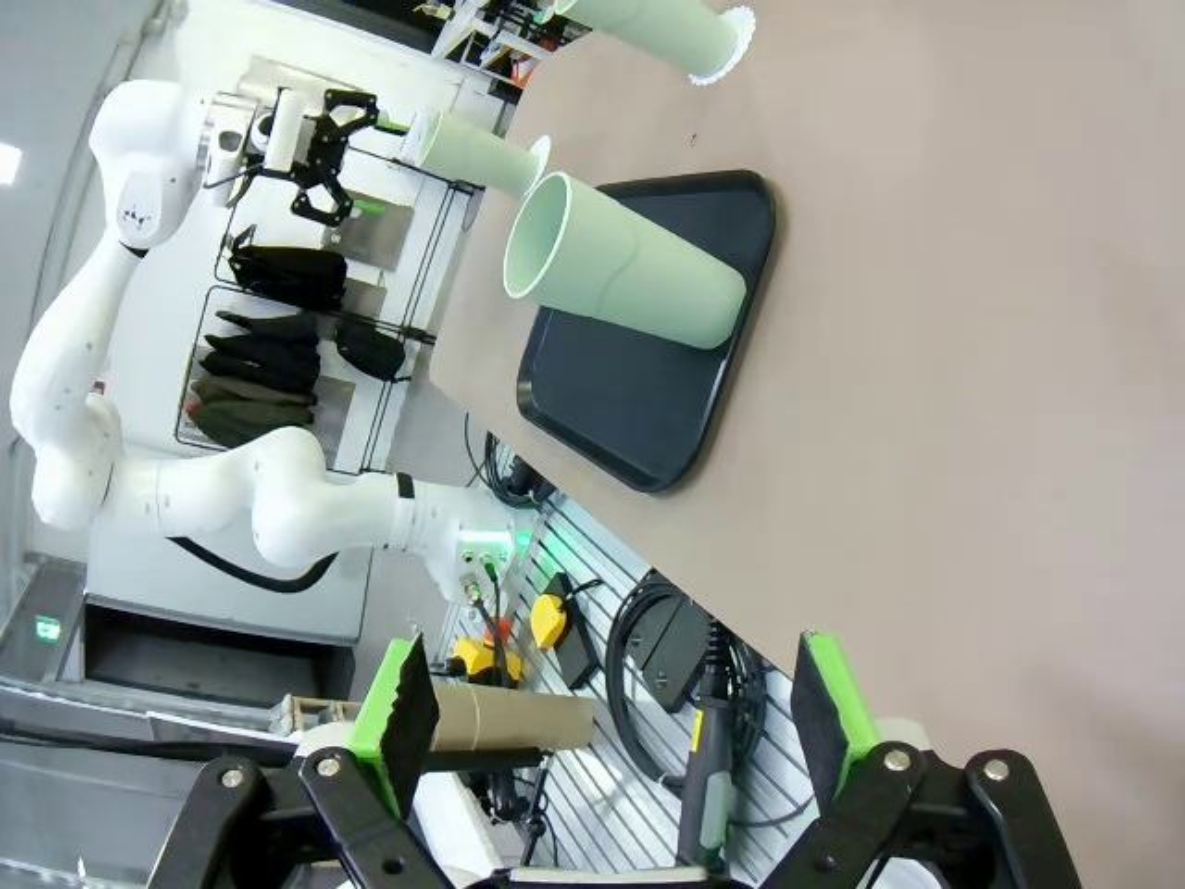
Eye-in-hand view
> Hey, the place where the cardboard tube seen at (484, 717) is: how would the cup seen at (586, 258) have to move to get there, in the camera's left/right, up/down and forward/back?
116 millimetres to the left; 399 millimetres down; 299 millimetres forward
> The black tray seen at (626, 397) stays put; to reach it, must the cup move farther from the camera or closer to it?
farther
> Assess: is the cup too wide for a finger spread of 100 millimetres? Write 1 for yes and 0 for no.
0
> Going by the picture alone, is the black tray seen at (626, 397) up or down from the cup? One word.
down
